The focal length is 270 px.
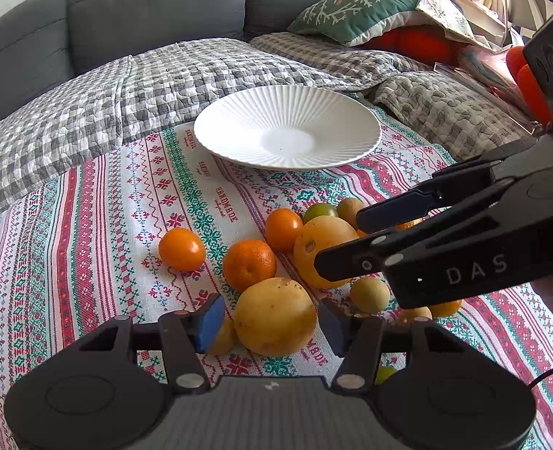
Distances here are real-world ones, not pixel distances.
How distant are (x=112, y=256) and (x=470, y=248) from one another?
0.248m

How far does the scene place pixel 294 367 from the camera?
158 millimetres

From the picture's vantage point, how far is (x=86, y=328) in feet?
0.534

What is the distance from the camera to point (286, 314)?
149mm

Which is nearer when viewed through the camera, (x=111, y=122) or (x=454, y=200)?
(x=454, y=200)

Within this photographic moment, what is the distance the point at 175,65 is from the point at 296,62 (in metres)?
0.224

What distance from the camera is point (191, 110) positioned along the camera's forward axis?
352 mm

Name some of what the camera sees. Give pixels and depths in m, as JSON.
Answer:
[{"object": "large yellow fruit", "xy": [276, 316], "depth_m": 0.148}]

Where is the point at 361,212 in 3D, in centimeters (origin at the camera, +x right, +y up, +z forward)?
(6.0, 0.9, 18.8)

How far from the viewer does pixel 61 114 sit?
301 mm

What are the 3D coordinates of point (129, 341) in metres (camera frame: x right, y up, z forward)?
(-0.048, -0.037, 0.073)

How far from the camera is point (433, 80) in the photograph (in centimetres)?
36.8

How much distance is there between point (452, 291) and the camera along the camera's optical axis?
71mm

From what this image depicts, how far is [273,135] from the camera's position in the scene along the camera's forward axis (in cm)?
33.1

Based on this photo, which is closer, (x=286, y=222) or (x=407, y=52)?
(x=286, y=222)

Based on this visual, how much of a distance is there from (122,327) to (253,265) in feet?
0.352

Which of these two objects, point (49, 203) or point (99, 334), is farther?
point (49, 203)
